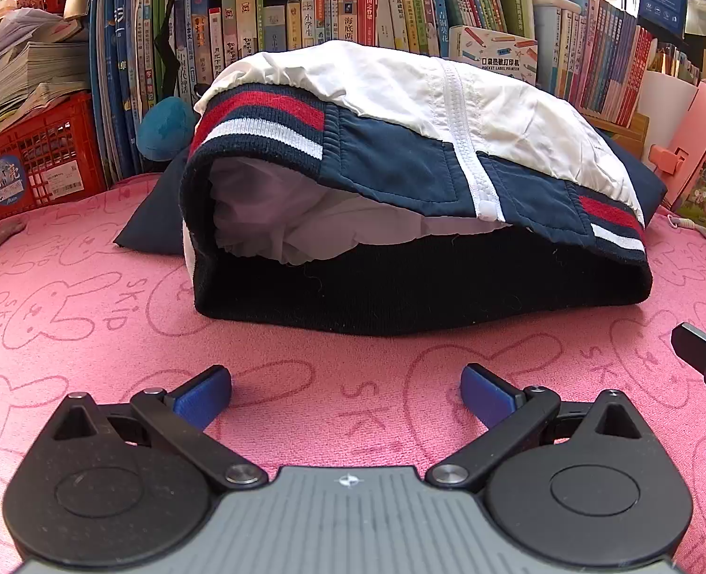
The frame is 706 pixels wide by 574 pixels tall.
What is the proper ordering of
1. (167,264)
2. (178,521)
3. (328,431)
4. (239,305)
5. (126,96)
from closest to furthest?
1. (178,521)
2. (328,431)
3. (239,305)
4. (167,264)
5. (126,96)

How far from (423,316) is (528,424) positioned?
0.349 feet

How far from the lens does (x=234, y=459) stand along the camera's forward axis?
6.4cm

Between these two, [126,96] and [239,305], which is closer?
[239,305]

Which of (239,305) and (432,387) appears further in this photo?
(239,305)

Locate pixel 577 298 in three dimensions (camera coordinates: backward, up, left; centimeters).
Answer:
(-19.3, -0.7, -14.4)

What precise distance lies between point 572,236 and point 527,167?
0.153 ft

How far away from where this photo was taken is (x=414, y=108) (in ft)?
0.53

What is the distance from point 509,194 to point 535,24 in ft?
1.51

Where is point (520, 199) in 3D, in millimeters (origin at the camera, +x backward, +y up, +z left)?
(-151, 42, -80)

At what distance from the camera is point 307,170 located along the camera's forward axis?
12.1 centimetres

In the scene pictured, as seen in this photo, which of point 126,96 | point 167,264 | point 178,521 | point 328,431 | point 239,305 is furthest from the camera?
point 126,96

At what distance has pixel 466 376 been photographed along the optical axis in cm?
13.6

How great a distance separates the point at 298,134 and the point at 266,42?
1.140 feet

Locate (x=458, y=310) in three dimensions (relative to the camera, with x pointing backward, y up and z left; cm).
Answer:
(-18.1, -1.3, -5.6)

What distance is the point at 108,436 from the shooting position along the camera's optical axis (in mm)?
61

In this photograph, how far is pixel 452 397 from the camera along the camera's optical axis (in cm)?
14.6

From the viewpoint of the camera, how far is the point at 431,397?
5.78 inches

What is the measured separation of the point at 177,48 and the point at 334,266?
0.36 metres

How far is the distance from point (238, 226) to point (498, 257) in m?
0.15

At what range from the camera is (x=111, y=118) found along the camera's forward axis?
0.32m

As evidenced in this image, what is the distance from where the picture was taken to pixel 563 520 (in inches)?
1.60
